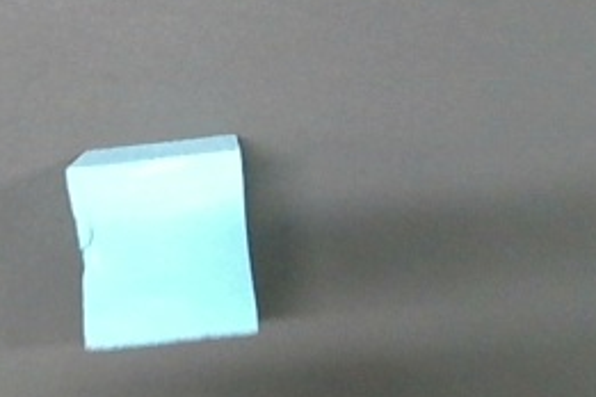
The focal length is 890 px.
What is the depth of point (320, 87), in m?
0.341
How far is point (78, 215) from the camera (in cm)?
29.0
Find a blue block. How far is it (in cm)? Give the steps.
Location: (156, 206)
Edges: (81, 251), (244, 234)
Apparent size = sqrt((244 - 81)**2 + (251 - 234)**2) = 164 px
True size ~ 5.4 cm
Depth = focal length * true size / apparent size = 890 * 5.4 / 164 = 29.3 cm
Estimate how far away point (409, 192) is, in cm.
34.5
